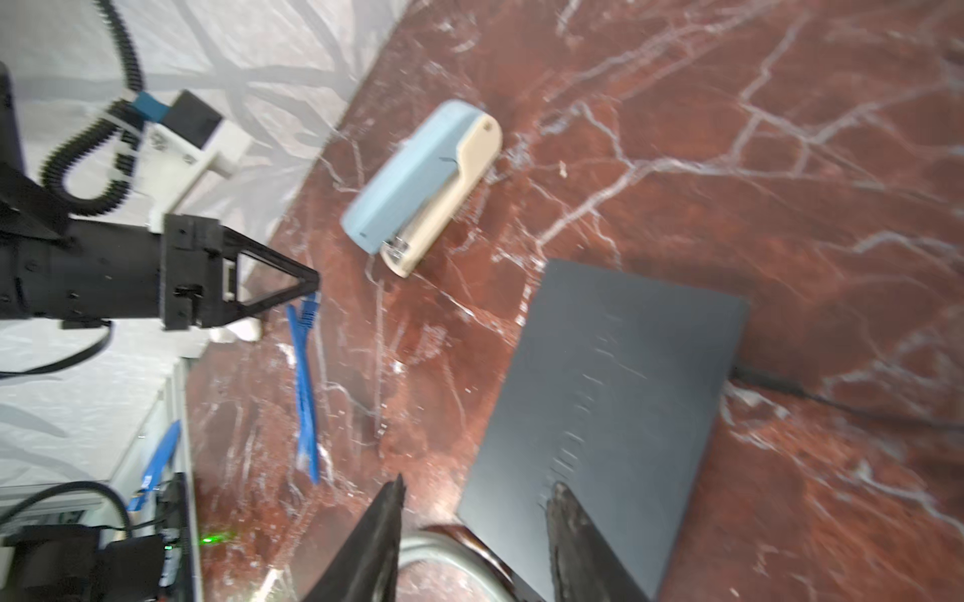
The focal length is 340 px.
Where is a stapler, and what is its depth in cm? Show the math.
Pixel: (399, 211)
Edges: (369, 253), (477, 109)
Size in pixels = √((477 − 369)² + (253 − 109)²) = 180 px
True size ≈ 14.2 cm
Distance from the camera = focal length × true size / size in pixels = 340 × 14.2 / 180 = 26.8 cm
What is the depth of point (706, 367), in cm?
15.3
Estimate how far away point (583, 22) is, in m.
0.286
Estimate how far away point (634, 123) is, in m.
0.234
